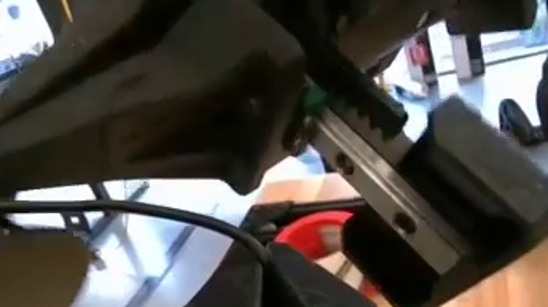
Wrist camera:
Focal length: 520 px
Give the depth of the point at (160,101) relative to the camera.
I'd estimate 0.123 m.
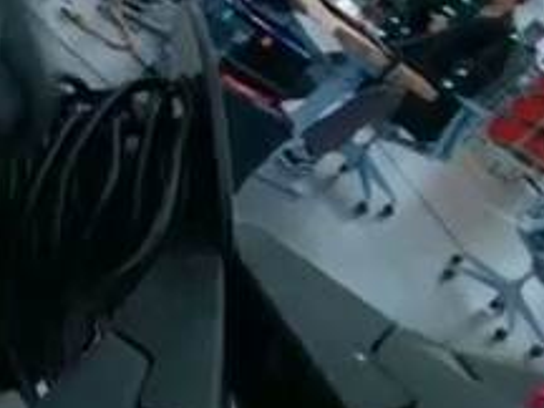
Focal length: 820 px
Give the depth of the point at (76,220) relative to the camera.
I'd estimate 0.123 m.
